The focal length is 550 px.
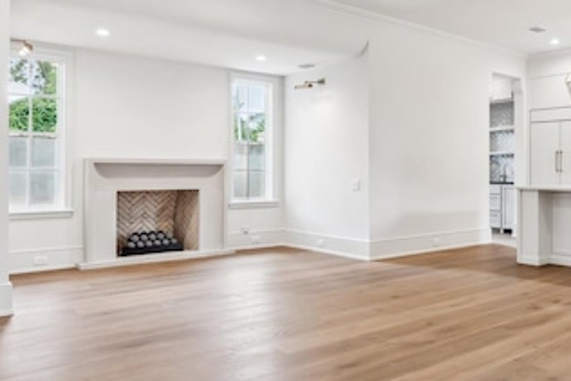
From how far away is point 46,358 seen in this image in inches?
147

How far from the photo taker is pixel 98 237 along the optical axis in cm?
734

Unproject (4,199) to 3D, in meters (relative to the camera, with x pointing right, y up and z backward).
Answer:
(-2.12, -0.06, -4.86)

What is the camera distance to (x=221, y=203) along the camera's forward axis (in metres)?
8.17

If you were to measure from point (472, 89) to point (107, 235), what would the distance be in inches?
213

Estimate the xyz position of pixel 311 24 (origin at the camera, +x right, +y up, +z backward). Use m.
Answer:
(0.34, 1.95, -6.42)

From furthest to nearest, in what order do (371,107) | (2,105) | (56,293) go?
(371,107)
(56,293)
(2,105)

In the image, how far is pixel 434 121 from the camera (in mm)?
7487

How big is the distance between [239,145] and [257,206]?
970mm

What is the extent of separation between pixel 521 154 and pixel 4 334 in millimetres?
7437

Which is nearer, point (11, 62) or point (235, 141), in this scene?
point (11, 62)

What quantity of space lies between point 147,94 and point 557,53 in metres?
6.24

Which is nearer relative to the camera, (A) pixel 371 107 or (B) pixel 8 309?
(B) pixel 8 309

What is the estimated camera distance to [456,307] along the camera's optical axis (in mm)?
4341

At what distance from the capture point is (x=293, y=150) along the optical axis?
27.9 ft

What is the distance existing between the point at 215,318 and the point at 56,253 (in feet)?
11.5

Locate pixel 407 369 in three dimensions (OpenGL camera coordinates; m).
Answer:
(0.70, -1.02, -3.06)

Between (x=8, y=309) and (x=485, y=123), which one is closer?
(x=8, y=309)

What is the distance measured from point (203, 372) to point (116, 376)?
18.3 inches

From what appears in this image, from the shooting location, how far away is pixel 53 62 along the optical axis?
724cm

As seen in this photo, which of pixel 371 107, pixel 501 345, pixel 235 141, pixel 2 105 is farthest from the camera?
pixel 235 141

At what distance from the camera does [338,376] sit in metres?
3.03

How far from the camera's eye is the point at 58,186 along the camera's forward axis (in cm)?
734
